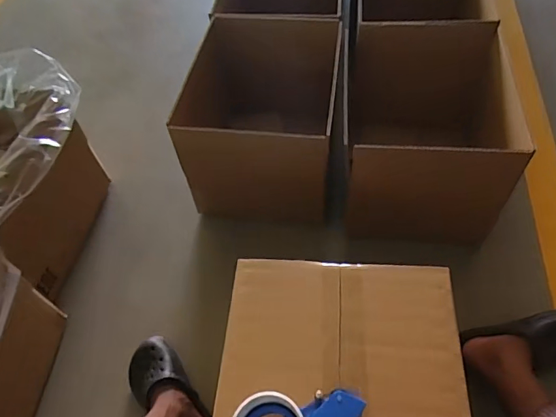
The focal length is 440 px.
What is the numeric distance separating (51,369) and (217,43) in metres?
0.797

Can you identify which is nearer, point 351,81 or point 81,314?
point 81,314

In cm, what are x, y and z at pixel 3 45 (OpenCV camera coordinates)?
(-93.9, -55.9, 149.5)

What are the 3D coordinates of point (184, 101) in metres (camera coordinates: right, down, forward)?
(-0.197, -0.226, 0.921)

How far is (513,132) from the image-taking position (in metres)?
0.832

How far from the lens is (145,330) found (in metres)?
0.962

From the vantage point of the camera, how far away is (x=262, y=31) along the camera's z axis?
1065 mm

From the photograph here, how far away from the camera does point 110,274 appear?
1.025 metres

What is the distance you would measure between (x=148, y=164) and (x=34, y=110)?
1.064 ft

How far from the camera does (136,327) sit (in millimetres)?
961

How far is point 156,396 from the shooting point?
0.780 m

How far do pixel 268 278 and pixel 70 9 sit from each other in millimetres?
1479

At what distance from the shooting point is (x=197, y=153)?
0.927 meters

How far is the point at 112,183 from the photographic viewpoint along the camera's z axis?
1.157 metres

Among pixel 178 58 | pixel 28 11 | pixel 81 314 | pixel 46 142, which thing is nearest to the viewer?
pixel 46 142

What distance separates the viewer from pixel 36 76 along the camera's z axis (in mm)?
898

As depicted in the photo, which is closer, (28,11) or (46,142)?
(46,142)

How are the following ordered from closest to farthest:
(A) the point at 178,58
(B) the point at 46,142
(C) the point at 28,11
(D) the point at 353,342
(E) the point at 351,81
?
(D) the point at 353,342
(B) the point at 46,142
(E) the point at 351,81
(A) the point at 178,58
(C) the point at 28,11

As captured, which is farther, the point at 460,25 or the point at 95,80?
the point at 95,80

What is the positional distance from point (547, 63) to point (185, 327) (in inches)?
56.51

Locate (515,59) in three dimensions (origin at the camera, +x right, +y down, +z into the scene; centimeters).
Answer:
(67.8, -42.7, 124.5)

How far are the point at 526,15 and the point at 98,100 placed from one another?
1.503 m

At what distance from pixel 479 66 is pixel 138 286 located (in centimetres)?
94.3
